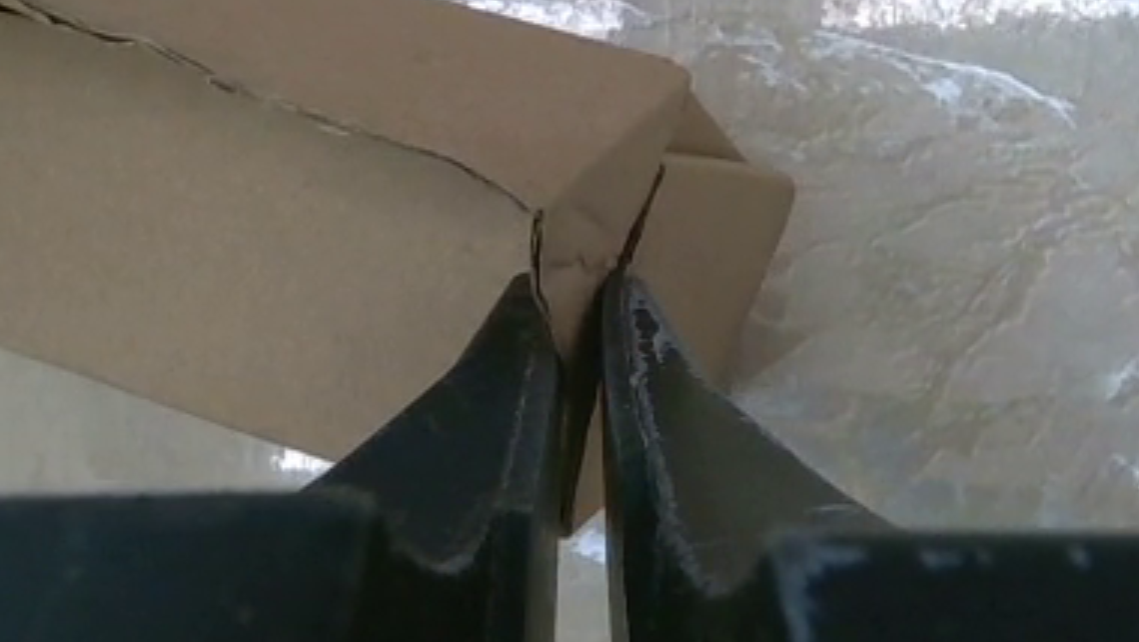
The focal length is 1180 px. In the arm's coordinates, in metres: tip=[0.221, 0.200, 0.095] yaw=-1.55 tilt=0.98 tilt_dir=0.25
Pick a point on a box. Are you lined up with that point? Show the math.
Box: at (232, 187)
Where the gripper would land if it went straight down: (731, 281)
Gap right in the image ≈ -0.047 m
Gap up in the image ≈ 0.015 m
Image right, in the arm's axes = (cos(yaw), sin(yaw)) = (cos(-1.55), sin(-1.55)) = (0.021, -1.000)
Image up, in the arm's axes = (-sin(yaw), cos(yaw)) = (1.000, 0.021)
Move = gap right · image right + gap up · image up = -0.047 · (0.021, -1.000) + 0.015 · (1.000, 0.021) = (0.014, 0.047) m
Target = tip + move = (0.221, 0.200) + (0.014, 0.047) = (0.235, 0.247) m
Distance to move = √(0.014² + 0.047²) = 0.049 m
Lined up (within 0.02 m)? 0.049 ≥ 0.02, so no
